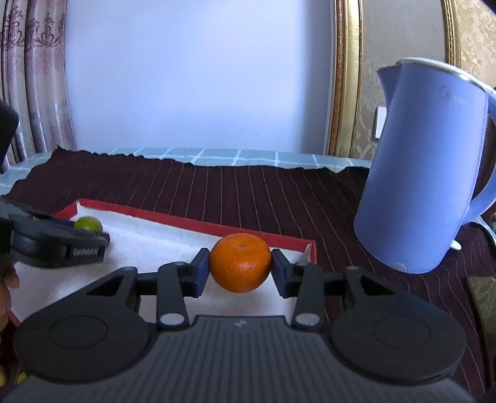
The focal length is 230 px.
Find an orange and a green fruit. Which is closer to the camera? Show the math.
Orange: at (240, 258), depth ≈ 11.7 cm
Green fruit: at (85, 223), depth ≈ 19.3 cm
Depths: 11.7 < 19.3
Closer: orange
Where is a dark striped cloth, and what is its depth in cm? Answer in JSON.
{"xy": [300, 203], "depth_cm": 33.3}
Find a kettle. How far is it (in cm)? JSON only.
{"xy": [415, 203], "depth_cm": 18.3}
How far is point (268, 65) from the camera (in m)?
0.624
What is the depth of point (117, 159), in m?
0.490
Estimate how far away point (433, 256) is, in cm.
18.9
